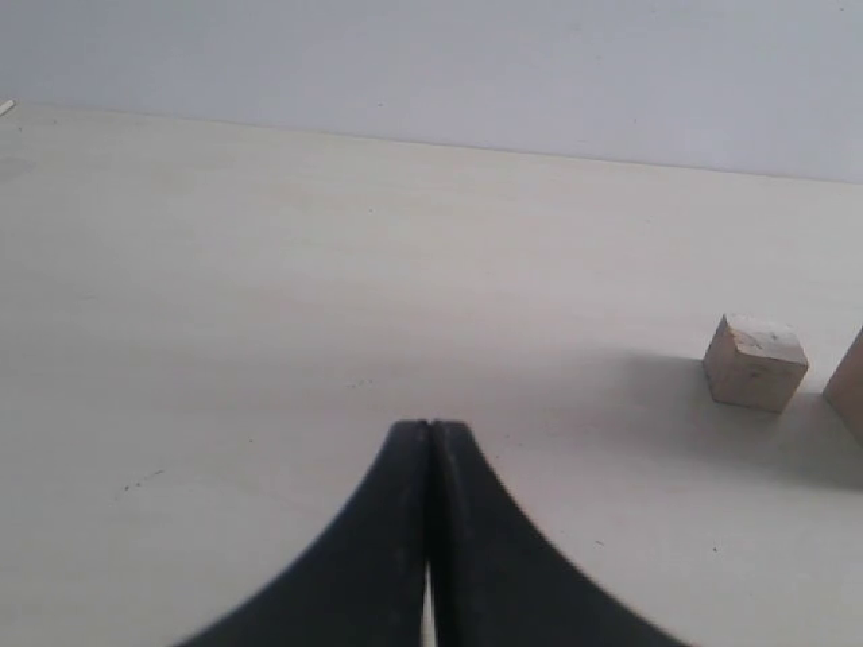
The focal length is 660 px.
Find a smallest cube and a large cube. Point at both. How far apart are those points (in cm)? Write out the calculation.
Smallest cube: pixel (754, 361), depth: about 37.7 cm
Large cube: pixel (850, 384), depth: about 39.2 cm
Difference across the image: about 6.4 cm
Depth difference = 39.2 - 37.7 = 1.5 cm
Distance = sqrt(difference across the image^2 + depth difference^2) = sqrt(6.4^2 + 1.5^2) = 6.6 cm
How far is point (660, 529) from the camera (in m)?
0.320
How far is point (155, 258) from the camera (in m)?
0.462
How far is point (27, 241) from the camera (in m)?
0.461
